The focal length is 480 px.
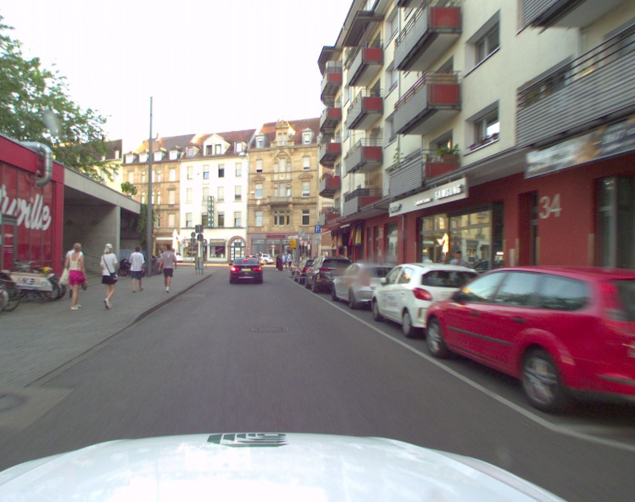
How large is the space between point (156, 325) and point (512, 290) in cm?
755

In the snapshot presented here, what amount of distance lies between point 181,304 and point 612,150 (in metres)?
11.8

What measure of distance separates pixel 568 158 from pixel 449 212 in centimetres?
890

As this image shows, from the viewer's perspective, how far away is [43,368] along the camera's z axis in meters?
6.13

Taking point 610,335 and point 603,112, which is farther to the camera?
point 603,112

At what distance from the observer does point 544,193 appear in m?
13.7

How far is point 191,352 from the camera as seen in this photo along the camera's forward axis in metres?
7.62

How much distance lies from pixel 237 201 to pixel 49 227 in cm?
5426

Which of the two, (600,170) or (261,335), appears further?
(600,170)

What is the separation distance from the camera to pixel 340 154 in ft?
129

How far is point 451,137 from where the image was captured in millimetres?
20293

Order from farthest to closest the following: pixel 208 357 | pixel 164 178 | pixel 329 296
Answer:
pixel 164 178, pixel 329 296, pixel 208 357

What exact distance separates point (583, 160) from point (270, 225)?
6074 cm

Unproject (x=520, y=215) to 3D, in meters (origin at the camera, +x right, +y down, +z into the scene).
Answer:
(5.61, -0.99, 14.86)

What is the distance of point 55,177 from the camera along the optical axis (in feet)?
58.5

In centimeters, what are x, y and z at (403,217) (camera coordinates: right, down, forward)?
(394, -162, 2428)

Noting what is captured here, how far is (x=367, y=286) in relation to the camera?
14.4 meters

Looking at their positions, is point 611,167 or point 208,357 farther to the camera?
point 611,167

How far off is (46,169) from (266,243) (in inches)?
2118

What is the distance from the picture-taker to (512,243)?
1516 centimetres

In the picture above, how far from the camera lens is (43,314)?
11032 millimetres

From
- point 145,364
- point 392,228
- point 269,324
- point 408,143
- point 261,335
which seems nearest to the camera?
point 145,364

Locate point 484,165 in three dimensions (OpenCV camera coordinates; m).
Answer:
(4.45, -2.34, 14.23)
